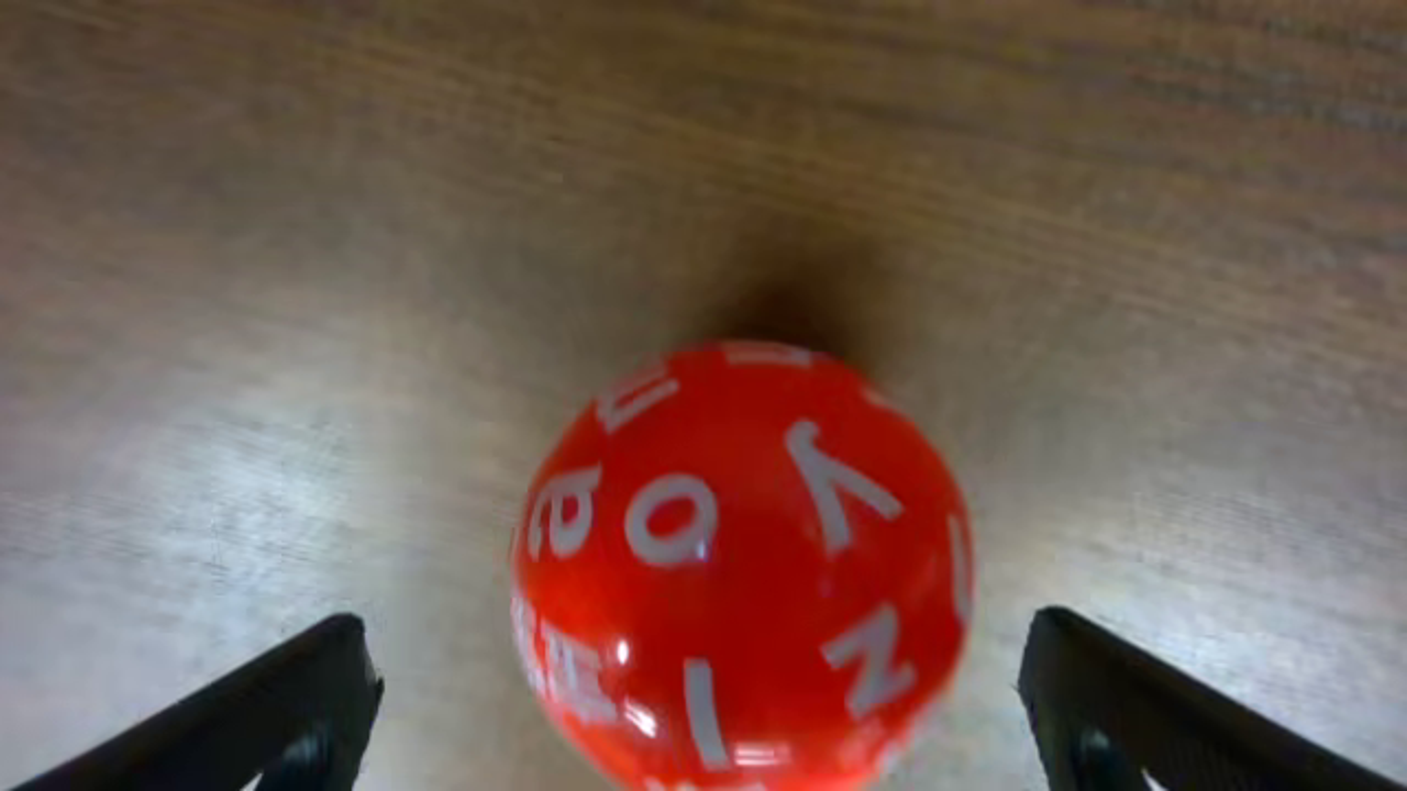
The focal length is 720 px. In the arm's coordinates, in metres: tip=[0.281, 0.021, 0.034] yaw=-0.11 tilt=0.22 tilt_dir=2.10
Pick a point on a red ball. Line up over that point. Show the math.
Red ball: at (744, 548)
Going straight down, the gripper lands at: (697, 649)
Error right in the picture: about 0.006 m
Error up in the picture: about 0.019 m
Picture right, in the arm's axes = (cos(yaw), sin(yaw)) = (cos(-0.11), sin(-0.11)) = (0.994, -0.110)
Picture up, in the arm's axes = (-sin(yaw), cos(yaw)) = (0.110, 0.994)
Move = error right * picture right + error up * picture up = 0.006 * (0.994, -0.110) + 0.019 * (0.110, 0.994) = (0.008, 0.018) m
New position = tip + move = (0.281, 0.021) + (0.008, 0.018) = (0.289, 0.039) m
Length of the move = sqrt(0.008^2 + 0.018^2) = 0.01970 m
Lined up before moving (within 0.02 m)? 0.01970 < 0.02, so yes
